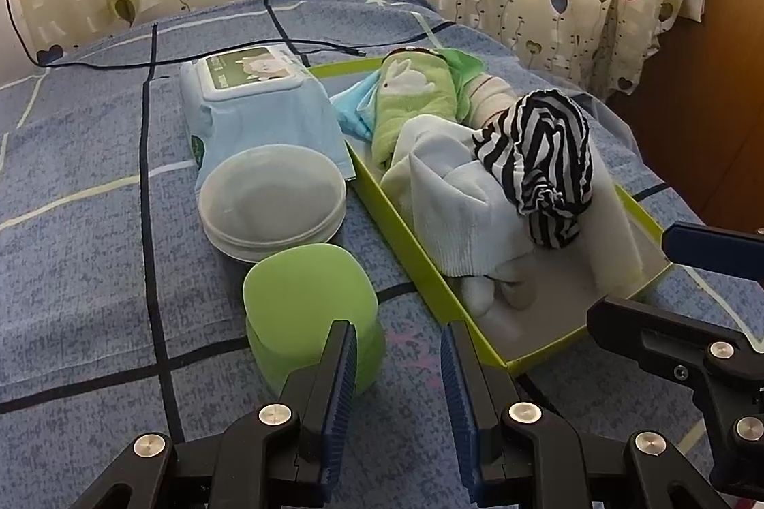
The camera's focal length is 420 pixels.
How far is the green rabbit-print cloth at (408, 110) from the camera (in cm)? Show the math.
Real size ~ 5.9 cm
Opposite edges: (374, 109), (456, 112)
Size in pixels = sqrt((456 - 374)**2 + (112 - 109)**2) = 82 px
Depth = focal length * real size / size in pixels = 420 * 5.9 / 82 = 30.2 cm
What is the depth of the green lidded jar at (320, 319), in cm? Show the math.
Real size ~ 4.8 cm
Opposite edges: (246, 328), (378, 313)
Size in pixels = sqrt((378 - 246)**2 + (328 - 313)**2) = 133 px
Depth = focal length * real size / size in pixels = 420 * 4.8 / 133 = 15.2 cm
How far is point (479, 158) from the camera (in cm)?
20.5
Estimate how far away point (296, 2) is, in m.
0.523
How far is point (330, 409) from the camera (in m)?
0.082
